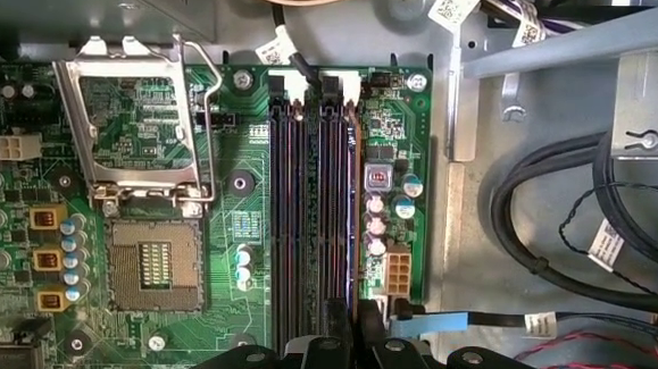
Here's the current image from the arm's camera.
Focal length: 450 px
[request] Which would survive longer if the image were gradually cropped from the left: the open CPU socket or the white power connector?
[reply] The white power connector
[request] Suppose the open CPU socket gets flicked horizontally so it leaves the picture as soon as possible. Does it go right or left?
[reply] Left
